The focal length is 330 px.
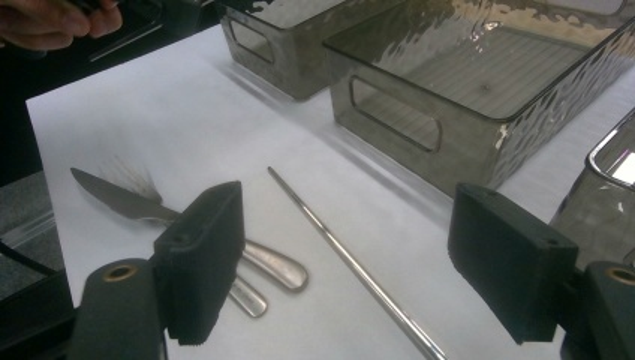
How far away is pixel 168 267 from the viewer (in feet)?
0.21

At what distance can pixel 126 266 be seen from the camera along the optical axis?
0.07m

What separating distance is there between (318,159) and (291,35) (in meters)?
0.11

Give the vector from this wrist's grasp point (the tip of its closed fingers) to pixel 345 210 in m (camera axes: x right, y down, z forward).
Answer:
(0.012, 0.013, 0.124)

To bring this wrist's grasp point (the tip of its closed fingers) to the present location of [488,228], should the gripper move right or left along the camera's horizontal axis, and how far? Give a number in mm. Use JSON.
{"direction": "right", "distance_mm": 34}

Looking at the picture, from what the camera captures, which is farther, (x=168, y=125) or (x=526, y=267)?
(x=168, y=125)

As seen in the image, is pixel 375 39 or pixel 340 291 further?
pixel 375 39

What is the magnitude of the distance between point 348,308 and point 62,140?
1.167 feet

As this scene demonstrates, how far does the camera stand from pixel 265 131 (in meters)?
0.31

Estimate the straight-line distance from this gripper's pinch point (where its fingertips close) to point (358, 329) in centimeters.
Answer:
10.2

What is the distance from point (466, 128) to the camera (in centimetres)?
18.2

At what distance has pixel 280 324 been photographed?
188 millimetres

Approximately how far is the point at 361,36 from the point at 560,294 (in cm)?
25.2

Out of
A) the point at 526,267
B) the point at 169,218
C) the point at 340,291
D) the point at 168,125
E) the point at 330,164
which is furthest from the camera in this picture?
the point at 168,125

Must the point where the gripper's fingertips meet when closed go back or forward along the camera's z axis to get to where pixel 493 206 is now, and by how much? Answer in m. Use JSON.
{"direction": "back", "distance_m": 0.030}

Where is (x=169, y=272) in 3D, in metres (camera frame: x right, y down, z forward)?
(-0.029, 0.018, 0.065)

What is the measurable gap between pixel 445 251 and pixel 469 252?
0.12m

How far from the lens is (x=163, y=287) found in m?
0.07

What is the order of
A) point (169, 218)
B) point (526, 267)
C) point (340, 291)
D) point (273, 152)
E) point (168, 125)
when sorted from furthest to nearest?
point (168, 125), point (273, 152), point (169, 218), point (340, 291), point (526, 267)

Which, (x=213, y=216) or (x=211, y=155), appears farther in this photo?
(x=211, y=155)

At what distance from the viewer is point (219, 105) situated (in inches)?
13.85

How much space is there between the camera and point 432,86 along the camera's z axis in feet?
1.05

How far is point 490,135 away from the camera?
175 millimetres

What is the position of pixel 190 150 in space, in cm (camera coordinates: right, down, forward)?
(-11.8, -2.9, 30.6)

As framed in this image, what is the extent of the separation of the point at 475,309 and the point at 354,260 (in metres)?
0.07

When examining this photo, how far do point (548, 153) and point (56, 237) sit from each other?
4.506 feet

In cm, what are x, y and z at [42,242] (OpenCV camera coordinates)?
(-92.9, 20.7, 109.4)
